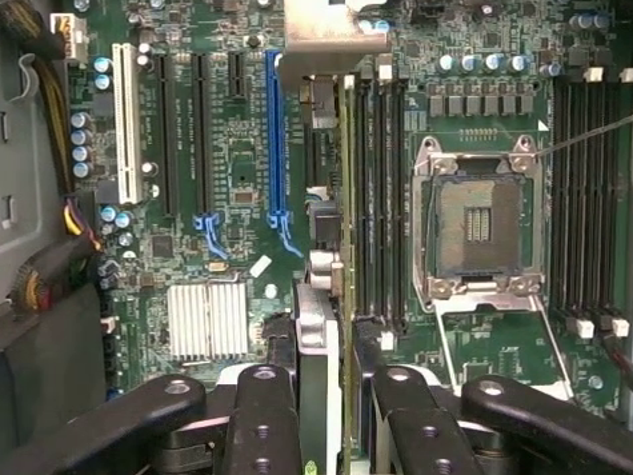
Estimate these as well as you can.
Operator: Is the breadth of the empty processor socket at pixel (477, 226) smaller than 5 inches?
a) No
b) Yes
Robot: b) Yes
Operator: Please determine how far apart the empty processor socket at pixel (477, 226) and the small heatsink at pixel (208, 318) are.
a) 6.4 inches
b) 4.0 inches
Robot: a) 6.4 inches
